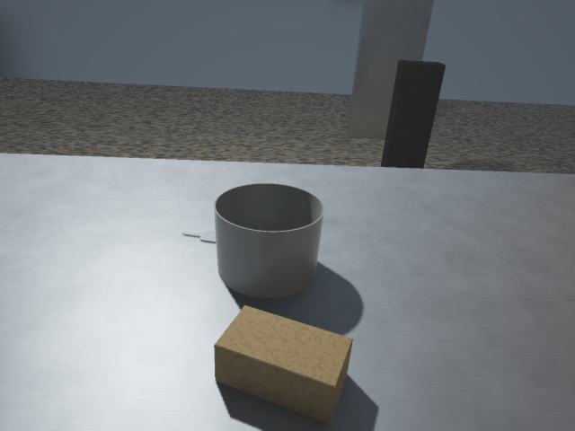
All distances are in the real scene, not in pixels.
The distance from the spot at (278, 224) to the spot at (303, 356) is 25.5 centimeters.
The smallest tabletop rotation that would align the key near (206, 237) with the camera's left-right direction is 10°.
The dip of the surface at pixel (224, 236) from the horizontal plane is 88°.
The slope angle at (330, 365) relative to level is 0°.
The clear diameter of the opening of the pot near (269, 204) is 12.7 centimeters.
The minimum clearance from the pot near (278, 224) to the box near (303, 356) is 6.6 centimeters.
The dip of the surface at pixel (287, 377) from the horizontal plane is 90°.
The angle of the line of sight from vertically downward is 63°.
